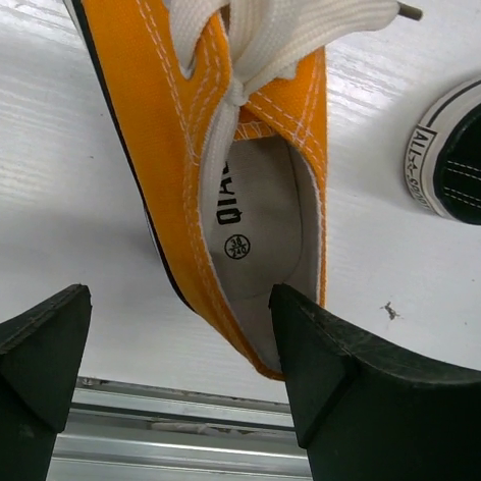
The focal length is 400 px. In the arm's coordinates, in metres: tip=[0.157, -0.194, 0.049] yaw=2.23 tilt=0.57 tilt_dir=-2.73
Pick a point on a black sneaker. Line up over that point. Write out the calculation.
Black sneaker: pixel (463, 147)
Where the gripper would land: (169, 256)
Offset right in the image ≈ 0.114 m
Offset up in the image ≈ 0.051 m
Image right, in the arm's axes = (cos(yaw), sin(yaw)) = (cos(2.23), sin(2.23)) = (-0.612, 0.790)
Image up, in the arm's axes = (-sin(yaw), cos(yaw)) = (-0.790, -0.612)
Move = offset right × image right + offset up × image up = 0.114 × (-0.612, 0.790) + 0.051 × (-0.790, -0.612) = (-0.110, 0.059) m
Goal = tip + move = (0.157, -0.194) + (-0.110, 0.059) = (0.047, -0.135) m
Distance to move = √((-0.110)² + 0.059²) = 0.125 m
Already lined up (within 0.02 m)? 0.125 ≥ 0.02, so no
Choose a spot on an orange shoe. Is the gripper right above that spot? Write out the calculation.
Orange shoe: pixel (218, 107)
Where the gripper would land: (169, 256)
Offset right in the image ≈ 0.005 m
Offset up in the image ≈ 0.066 m
Image right, in the arm's axes = (cos(yaw), sin(yaw)) = (cos(2.23), sin(2.23)) = (-0.612, 0.790)
Image up, in the arm's axes = (-sin(yaw), cos(yaw)) = (-0.790, -0.612)
Move = offset right × image right + offset up × image up = 0.005 × (-0.612, 0.790) + 0.066 × (-0.790, -0.612) = (-0.055, -0.036) m
Goal = tip + move = (0.157, -0.194) + (-0.055, -0.036) = (0.102, -0.230) m
Distance to move = √((-0.055)² + (-0.036)²) = 0.066 m
Lined up (within 0.02 m)? 0.066 ≥ 0.02, so no
